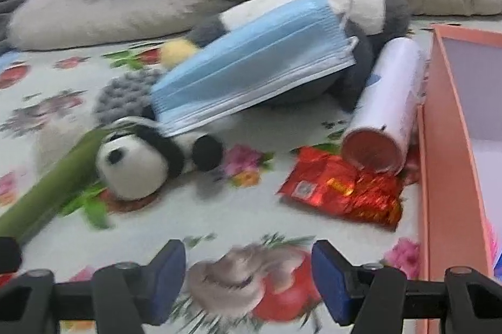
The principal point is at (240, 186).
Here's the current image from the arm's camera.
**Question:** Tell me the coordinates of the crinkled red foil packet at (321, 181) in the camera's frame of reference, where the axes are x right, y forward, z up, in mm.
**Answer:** (62, 334, -22)

